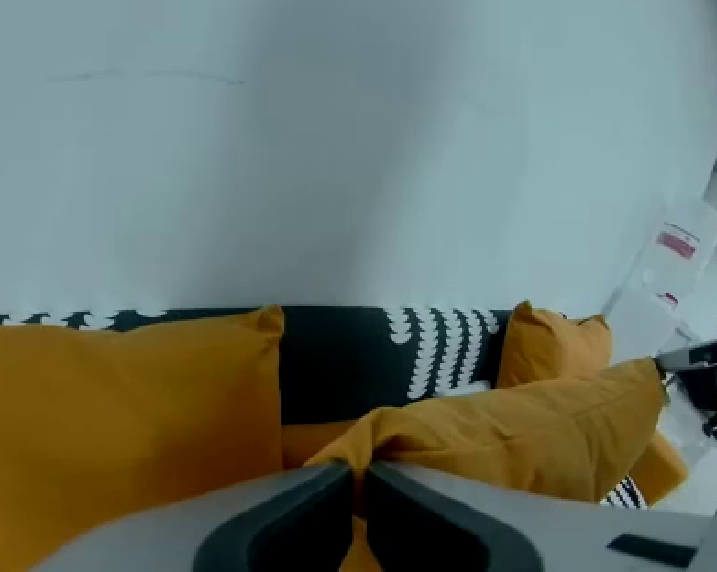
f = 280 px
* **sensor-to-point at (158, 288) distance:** 32.0 centimeters.
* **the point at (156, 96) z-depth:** 23.0 centimeters.
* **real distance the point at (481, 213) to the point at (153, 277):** 54.2 centimeters.
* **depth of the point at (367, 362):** 44.6 centimeters.
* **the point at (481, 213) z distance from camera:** 49.7 centimeters.
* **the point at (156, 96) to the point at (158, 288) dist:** 23.1 centimeters.
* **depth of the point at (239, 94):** 26.8 centimeters.
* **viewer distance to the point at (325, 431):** 38.5 centimeters.
